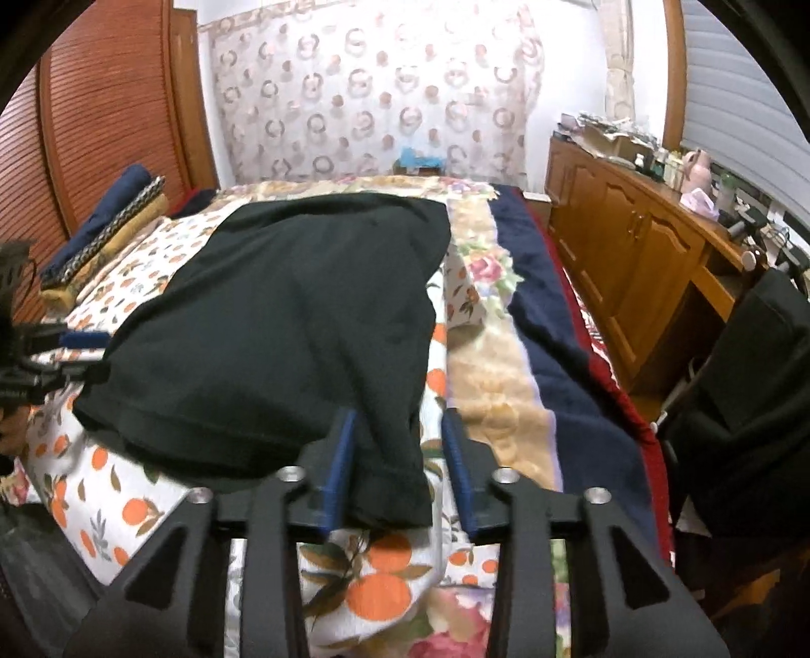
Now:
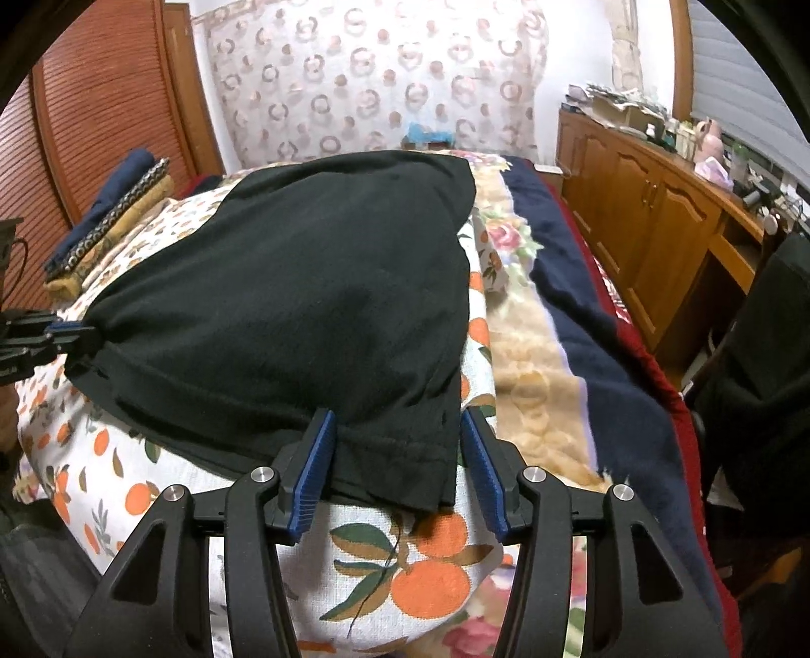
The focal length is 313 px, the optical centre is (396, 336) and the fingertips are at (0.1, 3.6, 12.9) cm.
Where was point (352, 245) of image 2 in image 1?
[330, 292]
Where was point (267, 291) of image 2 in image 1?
[252, 335]
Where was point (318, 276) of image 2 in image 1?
[300, 321]
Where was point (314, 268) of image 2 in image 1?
[297, 313]
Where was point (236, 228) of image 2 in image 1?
[227, 263]
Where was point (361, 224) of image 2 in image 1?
[340, 270]
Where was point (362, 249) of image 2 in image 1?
[338, 296]
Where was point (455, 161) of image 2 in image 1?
[432, 205]
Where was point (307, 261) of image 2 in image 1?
[289, 306]
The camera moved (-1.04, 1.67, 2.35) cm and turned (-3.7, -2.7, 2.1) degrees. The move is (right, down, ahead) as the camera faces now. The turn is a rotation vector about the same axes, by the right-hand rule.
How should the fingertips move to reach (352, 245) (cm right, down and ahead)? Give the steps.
Same point in image 1: (330, 292)
Lens distortion: too large to triangulate
Estimated depth ≈ 17.2 cm
Right of the camera ≈ -2.5 cm
Down from the camera ≈ -5.2 cm
From the fingertips = (right, down, depth) - fingertips = (-2.5, -5.2, 17.2) - (0.1, 3.6, 12.9) = (-2.6, -8.8, 4.3) cm
Between the fingers? no
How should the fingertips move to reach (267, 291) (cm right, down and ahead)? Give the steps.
Same point in image 1: (252, 335)
Lens distortion: too large to triangulate
Estimated depth ≈ 14.2 cm
Right of the camera ≈ -6.3 cm
Down from the camera ≈ -2.2 cm
From the fingertips = (right, down, depth) - fingertips = (-6.3, -2.2, 14.2) - (0.1, 3.6, 12.9) = (-6.4, -5.8, 1.3) cm
Between the fingers? no
